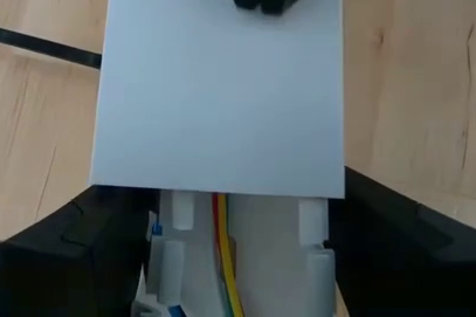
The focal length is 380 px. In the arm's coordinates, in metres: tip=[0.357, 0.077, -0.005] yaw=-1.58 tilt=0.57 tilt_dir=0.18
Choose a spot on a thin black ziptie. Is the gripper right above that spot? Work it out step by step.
Thin black ziptie: at (88, 59)
Spot straight below the gripper: (237, 175)
Error right in the picture ≈ -0.045 m
Error up in the picture ≈ 0.037 m
Picture right, in the arm's axes = (cos(yaw), sin(yaw)) = (cos(-1.58), sin(-1.58)) = (-0.009, -1.000)
Picture up, in the arm's axes = (-sin(yaw), cos(yaw)) = (1.000, -0.009)
Move = error right × picture right + error up × picture up = -0.045 × (-0.009, -1.000) + 0.037 × (1.000, -0.009) = (0.037, 0.045) m
New position = tip + move = (0.357, 0.077) + (0.037, 0.045) = (0.394, 0.122) m
Length of the move = √(0.037² + 0.045²) = 0.058 m
Lined up (within 0.02 m)? 0.058 ≥ 0.02, so no
